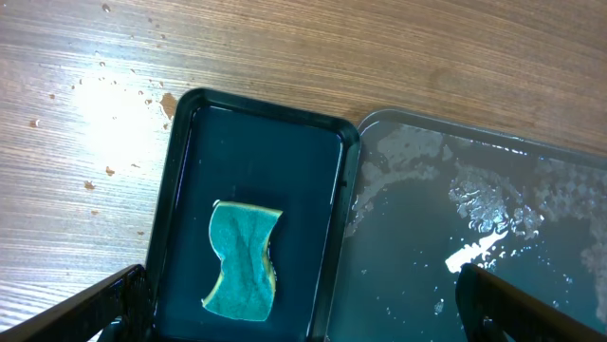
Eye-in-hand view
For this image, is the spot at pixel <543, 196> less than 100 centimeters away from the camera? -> yes
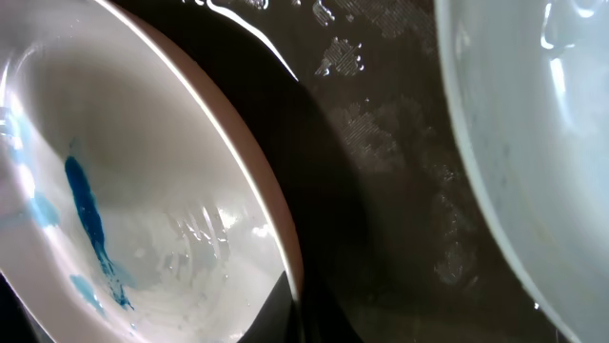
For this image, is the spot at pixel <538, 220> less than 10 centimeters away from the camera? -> yes
